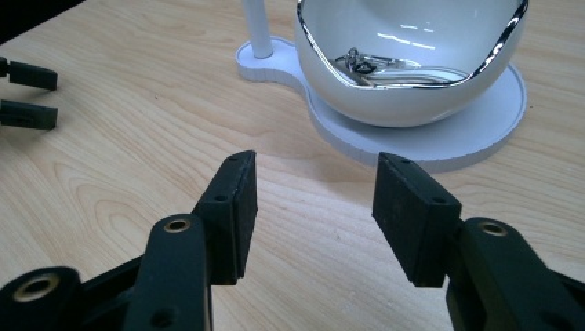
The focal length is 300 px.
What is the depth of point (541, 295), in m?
0.051
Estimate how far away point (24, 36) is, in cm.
45.2
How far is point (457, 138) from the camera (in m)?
0.205
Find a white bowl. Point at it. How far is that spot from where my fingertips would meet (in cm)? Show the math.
Where the fingertips would meet: at (315, 182), depth ≈ 11.2 cm
White bowl: at (400, 58), depth ≈ 23.8 cm
Ahead = object depth − fingertip depth = 23.8 − 11.2 = 12.6 cm
Right of the fingertips ≈ 7.8 cm
Down from the fingertips ≈ -9.1 cm
Total distance = √(ahead² + right² + down²) = √(12.6² + 7.8² + (-9.1)²) = 17.4 cm
